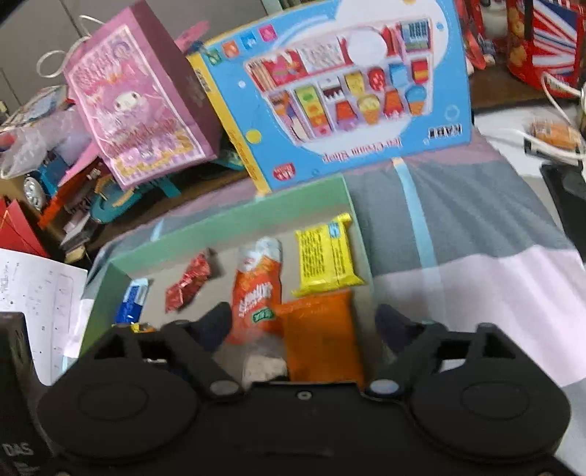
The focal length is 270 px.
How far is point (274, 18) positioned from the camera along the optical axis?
0.747 feet

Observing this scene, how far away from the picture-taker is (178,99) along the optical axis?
297 millimetres

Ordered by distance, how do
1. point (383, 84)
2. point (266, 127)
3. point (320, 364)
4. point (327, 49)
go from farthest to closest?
point (266, 127), point (383, 84), point (327, 49), point (320, 364)

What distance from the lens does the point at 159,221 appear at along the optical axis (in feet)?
1.555

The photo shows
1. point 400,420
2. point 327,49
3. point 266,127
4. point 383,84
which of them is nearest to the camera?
point 400,420

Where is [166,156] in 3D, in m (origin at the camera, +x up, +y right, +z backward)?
(0.135, -0.218, -0.381)

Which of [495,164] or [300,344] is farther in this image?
[495,164]

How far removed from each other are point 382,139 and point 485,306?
251 millimetres

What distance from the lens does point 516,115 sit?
34.8cm

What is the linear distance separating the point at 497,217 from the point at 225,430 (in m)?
0.292

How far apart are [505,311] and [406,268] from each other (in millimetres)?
104

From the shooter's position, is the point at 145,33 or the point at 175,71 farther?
the point at 175,71

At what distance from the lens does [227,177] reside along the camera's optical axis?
456 millimetres

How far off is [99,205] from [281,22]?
57.5 cm

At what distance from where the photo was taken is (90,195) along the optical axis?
2.050ft

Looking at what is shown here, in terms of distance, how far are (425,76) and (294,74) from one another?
164 mm

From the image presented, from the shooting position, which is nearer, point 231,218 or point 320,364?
point 320,364

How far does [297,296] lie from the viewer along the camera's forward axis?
25.1 centimetres

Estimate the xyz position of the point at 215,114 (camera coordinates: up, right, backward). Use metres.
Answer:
(0.212, -0.146, -0.404)

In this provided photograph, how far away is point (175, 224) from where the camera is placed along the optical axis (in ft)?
1.459

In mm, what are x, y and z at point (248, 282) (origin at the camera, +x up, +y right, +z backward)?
(-44, -58, -282)

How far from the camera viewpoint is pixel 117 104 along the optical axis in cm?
28.5

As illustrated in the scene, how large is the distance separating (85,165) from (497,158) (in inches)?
27.70
